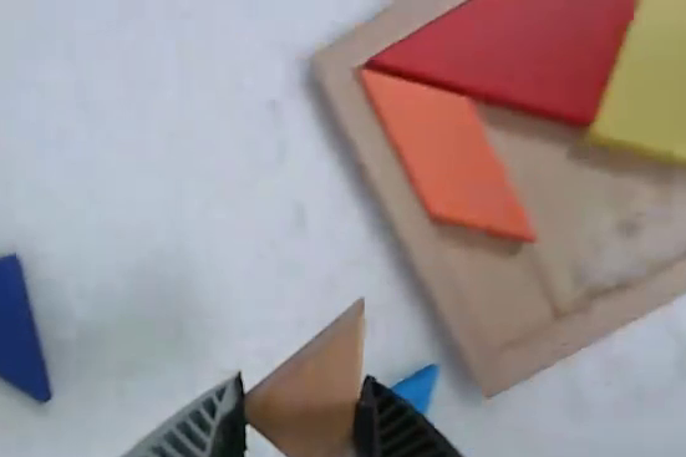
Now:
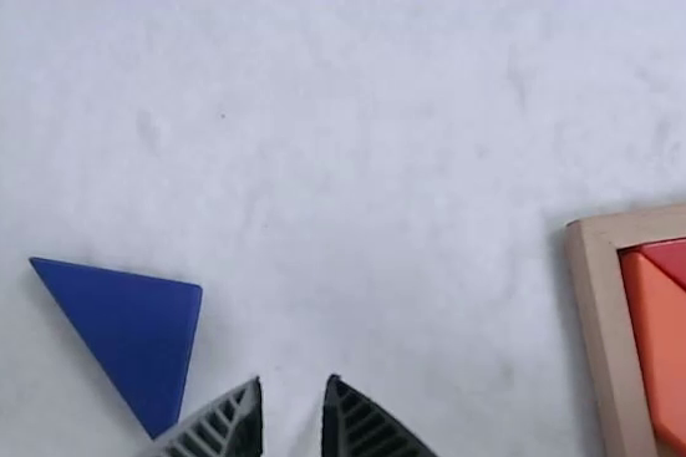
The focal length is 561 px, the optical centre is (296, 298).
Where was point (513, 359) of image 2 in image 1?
[301, 210]
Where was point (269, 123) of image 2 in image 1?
[8, 89]
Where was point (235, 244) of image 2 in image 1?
[29, 209]
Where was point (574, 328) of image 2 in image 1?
[344, 161]
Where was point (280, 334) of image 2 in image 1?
[99, 268]
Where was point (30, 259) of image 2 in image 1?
out of view
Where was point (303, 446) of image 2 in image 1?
[156, 350]
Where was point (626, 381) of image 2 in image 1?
[396, 192]
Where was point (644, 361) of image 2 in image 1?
[406, 168]
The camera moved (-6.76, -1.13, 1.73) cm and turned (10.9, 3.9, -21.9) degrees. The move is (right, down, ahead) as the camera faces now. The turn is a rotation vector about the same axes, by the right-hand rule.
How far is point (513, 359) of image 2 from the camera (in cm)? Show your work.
In image 1: (301, 210)
Lens distortion: small
Corrected for the turn = (301, 210) rotated by (-10.9, -3.9, 21.9) degrees = (276, 316)
Shift in x = 276 - 513 = -237 px
Pixels from centre = 276 - 296 = -20 px
Depth = (focal length · move right - pixels from centre · move ahead) / shift = (561 · (-6.76) - (-20) · 1.73) / (-237) = (-3792.36 - (-34.6)) / (-237) = -3757.76 / (-237) = 15.9 cm
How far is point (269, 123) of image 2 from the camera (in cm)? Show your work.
In image 1: (8, 89)
Lens distortion: small
Corrected for the turn = (8, 89) rotated by (-10.9, -3.9, 21.9) degrees = (57, 103)
Shift in x = 57 - 269 = -212 px
Pixels from centre = 57 - 296 = -239 px
Depth = (focal length · move right - pixels from centre · move ahead) / shift = (561 · (-6.76) - (-239) · 1.73) / (-212) = (-3792.36 - (-413.47)) / (-212) = -3378.89 / (-212) = 15.9 cm
